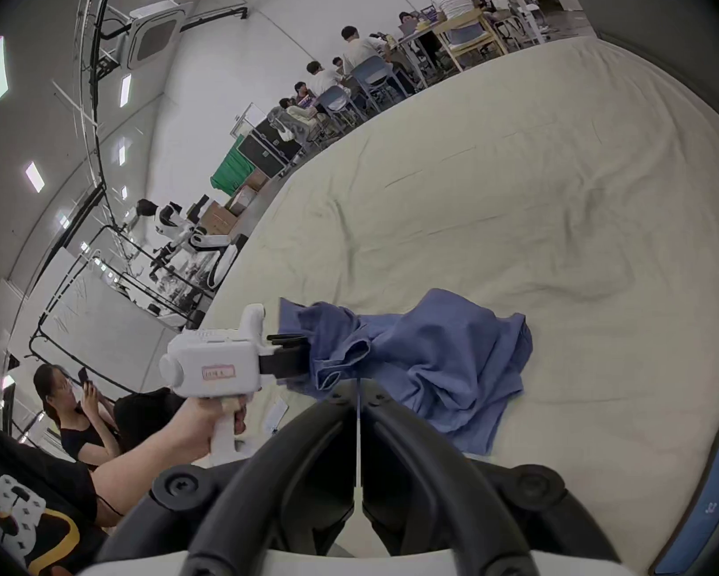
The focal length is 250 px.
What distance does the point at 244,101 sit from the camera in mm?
5557

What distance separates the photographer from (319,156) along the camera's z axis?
140.7 centimetres

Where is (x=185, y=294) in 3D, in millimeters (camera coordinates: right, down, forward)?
(-3177, 148, 3917)

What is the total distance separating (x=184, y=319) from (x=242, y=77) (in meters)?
6.811

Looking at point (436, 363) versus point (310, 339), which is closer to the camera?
point (436, 363)

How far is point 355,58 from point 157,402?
11.495ft

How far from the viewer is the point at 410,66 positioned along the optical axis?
96.53 inches

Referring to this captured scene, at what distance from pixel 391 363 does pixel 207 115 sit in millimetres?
9667

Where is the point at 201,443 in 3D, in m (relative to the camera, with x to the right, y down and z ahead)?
(-0.198, 0.198, 0.238)

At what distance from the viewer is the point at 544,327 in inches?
8.60

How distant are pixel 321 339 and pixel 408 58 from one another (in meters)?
3.712

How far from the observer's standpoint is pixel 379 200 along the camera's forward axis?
588mm

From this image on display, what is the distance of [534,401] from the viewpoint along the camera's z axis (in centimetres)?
18.9

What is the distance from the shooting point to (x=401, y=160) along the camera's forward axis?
63.1cm

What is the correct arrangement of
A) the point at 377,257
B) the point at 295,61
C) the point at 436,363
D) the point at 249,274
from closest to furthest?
the point at 436,363, the point at 377,257, the point at 249,274, the point at 295,61

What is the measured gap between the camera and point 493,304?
0.898 feet

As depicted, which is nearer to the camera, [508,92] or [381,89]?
[508,92]

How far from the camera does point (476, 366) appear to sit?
0.729 feet

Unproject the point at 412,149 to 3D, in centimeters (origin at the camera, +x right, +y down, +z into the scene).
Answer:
(14.9, -38.1, 62.2)

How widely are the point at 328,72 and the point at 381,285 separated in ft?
12.099

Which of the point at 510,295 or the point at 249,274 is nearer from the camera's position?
the point at 510,295

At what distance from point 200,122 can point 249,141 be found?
445.0cm

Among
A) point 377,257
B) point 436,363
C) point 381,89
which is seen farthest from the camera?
point 381,89
